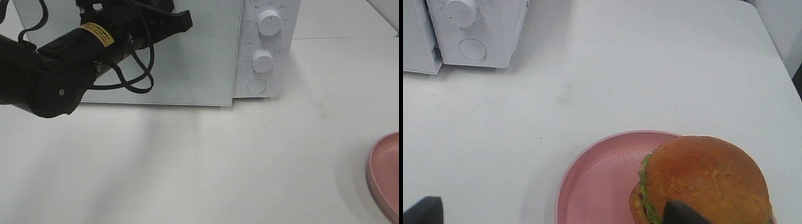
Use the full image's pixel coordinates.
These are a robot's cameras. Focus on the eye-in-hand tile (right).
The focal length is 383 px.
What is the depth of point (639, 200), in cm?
35.8
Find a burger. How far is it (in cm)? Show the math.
Location: (703, 187)
Opposite edges: (633, 189), (771, 204)
Size in the image = √((771 − 633)² + (204 − 189)²) = 139 px
Actual size ≈ 11.7 cm
Depth = focal length × actual size ÷ size in the image = 383 × 11.7 ÷ 139 = 32.2 cm
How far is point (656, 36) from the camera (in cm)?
59.9
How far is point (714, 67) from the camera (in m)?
0.548
